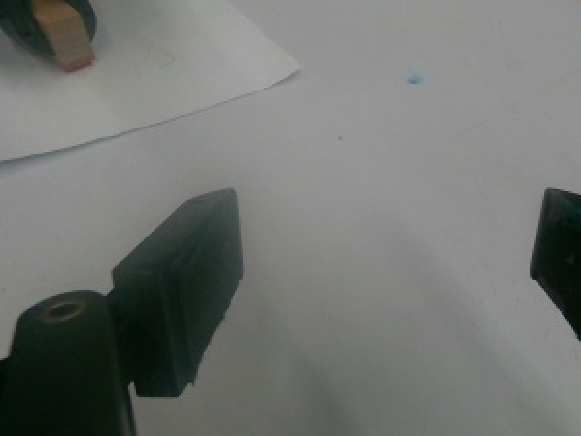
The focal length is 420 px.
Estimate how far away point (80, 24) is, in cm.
17.6
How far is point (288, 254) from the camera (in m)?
0.164
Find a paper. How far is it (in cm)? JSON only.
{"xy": [185, 53], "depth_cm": 21.3}
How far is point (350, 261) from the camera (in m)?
0.170
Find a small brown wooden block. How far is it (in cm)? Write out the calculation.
Location: (59, 20)
Opposite edges: (42, 28), (75, 11)
Apparent size = sqrt((75 - 42)^2 + (28 - 11)^2) = 37 px
Actual size: about 1.4 cm
Distance from the camera = focal length * actual size / apparent size = 420 * 1.4 / 37 = 15.9 cm
